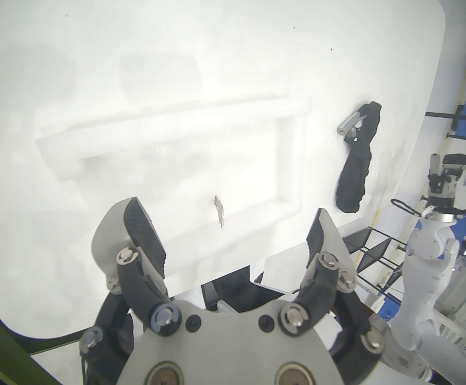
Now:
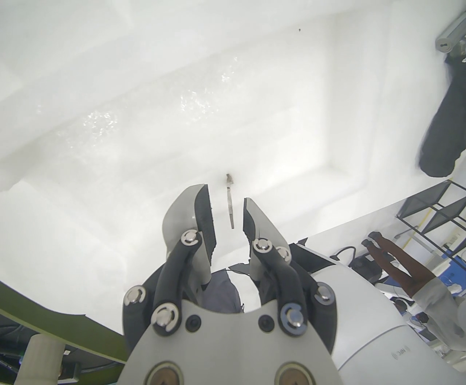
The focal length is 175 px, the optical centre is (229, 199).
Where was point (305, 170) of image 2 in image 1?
[263, 199]
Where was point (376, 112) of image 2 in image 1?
[303, 167]
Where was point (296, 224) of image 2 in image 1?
[257, 244]
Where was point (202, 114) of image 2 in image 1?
[205, 156]
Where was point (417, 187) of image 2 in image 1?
[338, 221]
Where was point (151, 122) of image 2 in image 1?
[173, 156]
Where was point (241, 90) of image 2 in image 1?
[228, 146]
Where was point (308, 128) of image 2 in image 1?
[264, 172]
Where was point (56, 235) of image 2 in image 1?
[64, 235]
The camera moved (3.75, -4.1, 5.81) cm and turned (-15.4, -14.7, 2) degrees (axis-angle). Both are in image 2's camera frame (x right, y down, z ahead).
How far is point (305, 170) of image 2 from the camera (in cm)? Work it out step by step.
Same point in image 1: (263, 199)
Lens distortion: small
Corrected for the turn = (263, 199) rotated by (15.4, 14.7, -2) degrees = (315, 146)
Disparity in y = 146 - 170 = -24 px
Pixels from centre = 146 - 199 = -53 px
Depth = (focal length * move down - pixels from centre * move ahead) / disparity = (175 * (-4.1) - (-53) * 5.81) / (-24) = (-717.5 - (-307.93)) / (-24) = -409.57 / (-24) = 17.1 cm
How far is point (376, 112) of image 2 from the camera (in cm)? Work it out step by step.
Same point in image 1: (303, 167)
Lens distortion: too large to triangulate
Depth by eye: about 18.1 cm
